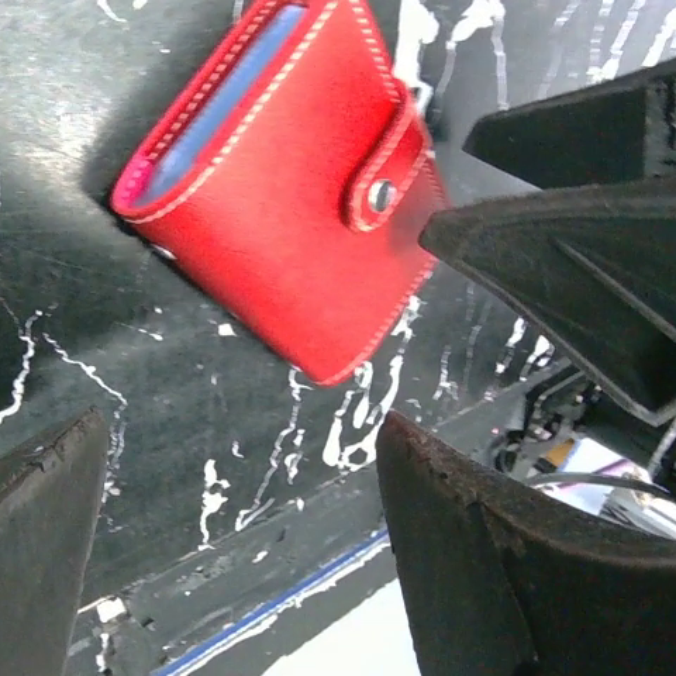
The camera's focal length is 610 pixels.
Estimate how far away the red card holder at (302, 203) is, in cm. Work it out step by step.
Actual size ≈ 7.4 cm
Edge pixels: (216, 299), (392, 77)
Apparent size = √((392 − 216)² + (299 − 77)²) = 283 px
Distance = focal length × actual size ÷ apparent size = 610 × 7.4 ÷ 283 = 16.0 cm
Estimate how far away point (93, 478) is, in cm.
13.1
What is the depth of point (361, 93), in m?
0.153
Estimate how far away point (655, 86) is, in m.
0.180
